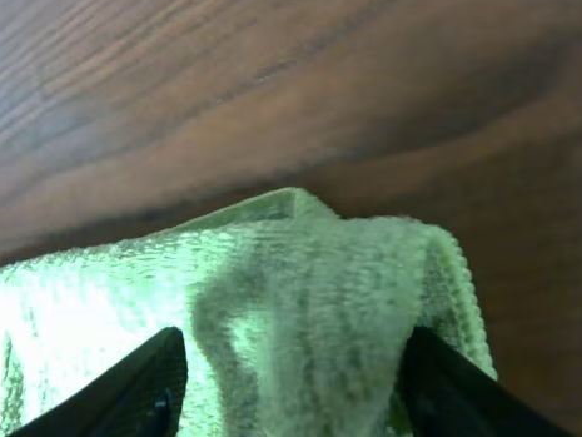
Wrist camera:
Can you tell how far the cloth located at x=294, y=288 is from the camera?
(A) 8.9 centimeters
(B) 6.1 centimeters
A
Determine the lateral and vertical displacement of the end effector required to align it with the cloth in the tool frame. Use cm.
0.1 centimeters to the right, then 1.8 centimeters up
